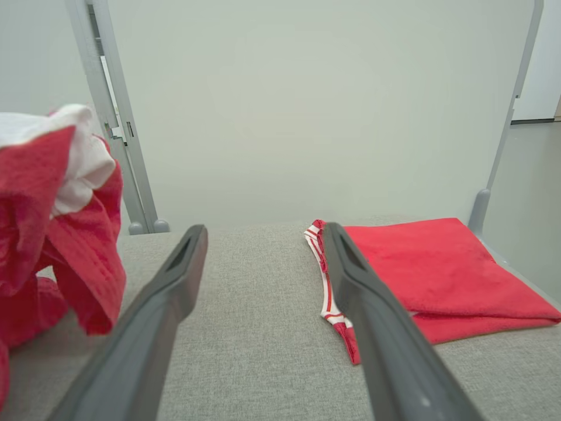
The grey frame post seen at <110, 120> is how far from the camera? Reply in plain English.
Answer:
I'd say 25.5 inches.
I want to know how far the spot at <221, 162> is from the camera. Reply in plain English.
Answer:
28.9 inches from the camera.
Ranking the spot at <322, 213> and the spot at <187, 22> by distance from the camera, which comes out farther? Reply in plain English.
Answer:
I think the spot at <322, 213>.
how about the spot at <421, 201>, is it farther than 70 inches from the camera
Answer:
No
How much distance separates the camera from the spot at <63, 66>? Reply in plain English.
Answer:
The spot at <63, 66> sits about 23.0 inches away.
